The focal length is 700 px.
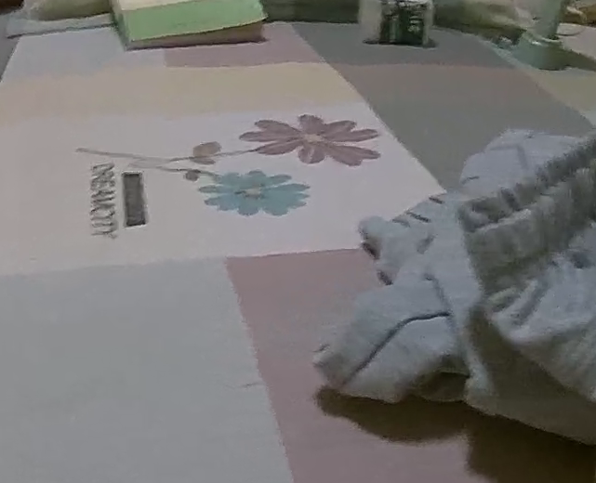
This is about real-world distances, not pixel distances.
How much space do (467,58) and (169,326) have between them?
0.61 m

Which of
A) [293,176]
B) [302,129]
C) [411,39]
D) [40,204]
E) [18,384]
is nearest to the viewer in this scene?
[18,384]

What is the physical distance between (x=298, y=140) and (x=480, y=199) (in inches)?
12.89

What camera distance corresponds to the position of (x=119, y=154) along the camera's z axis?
1.695 feet

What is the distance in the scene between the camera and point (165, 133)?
55.6 centimetres

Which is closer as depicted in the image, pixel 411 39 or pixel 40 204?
pixel 40 204

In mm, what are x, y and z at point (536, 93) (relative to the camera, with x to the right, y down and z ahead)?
(263, -171, 736)

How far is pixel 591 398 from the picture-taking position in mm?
222

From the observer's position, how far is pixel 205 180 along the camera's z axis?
1.603 feet

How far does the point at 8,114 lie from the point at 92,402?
0.38m

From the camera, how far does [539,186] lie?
0.25 m

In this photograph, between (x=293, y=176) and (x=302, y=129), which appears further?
(x=302, y=129)

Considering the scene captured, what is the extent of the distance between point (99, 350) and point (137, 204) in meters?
0.15

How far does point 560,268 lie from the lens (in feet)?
0.82

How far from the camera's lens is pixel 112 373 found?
0.31 m

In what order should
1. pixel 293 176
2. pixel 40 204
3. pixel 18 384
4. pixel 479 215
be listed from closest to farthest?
pixel 479 215
pixel 18 384
pixel 40 204
pixel 293 176

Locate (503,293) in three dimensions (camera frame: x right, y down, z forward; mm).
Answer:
(74, 17, 243)

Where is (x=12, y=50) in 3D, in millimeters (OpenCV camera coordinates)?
(-332, -236, 757)

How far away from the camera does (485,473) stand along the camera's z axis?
10.80 inches

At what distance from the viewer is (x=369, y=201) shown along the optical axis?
0.48 m

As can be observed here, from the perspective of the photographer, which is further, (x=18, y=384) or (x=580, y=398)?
(x=18, y=384)

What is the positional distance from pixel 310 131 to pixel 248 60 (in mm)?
193

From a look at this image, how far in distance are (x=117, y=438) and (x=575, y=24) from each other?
3.681ft
